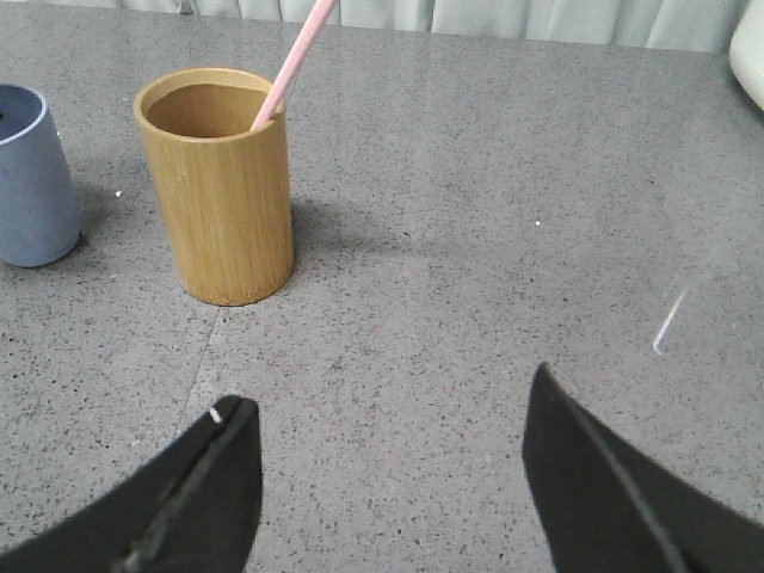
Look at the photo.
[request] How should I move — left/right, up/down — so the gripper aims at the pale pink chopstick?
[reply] 0.045 m to the left and 0.068 m up
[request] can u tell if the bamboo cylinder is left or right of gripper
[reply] left
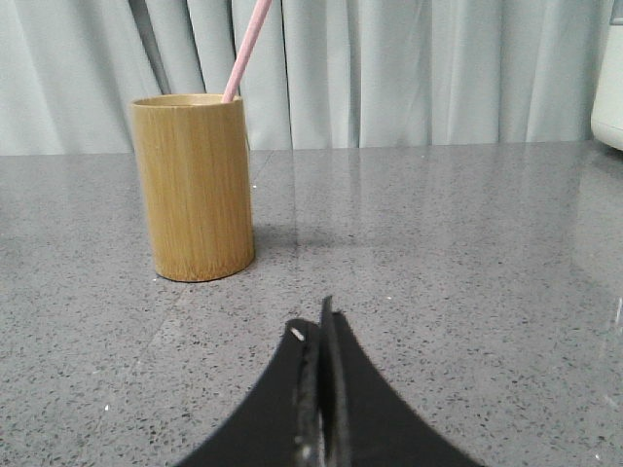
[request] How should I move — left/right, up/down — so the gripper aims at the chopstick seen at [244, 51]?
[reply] 0.047 m to the left and 0.065 m up
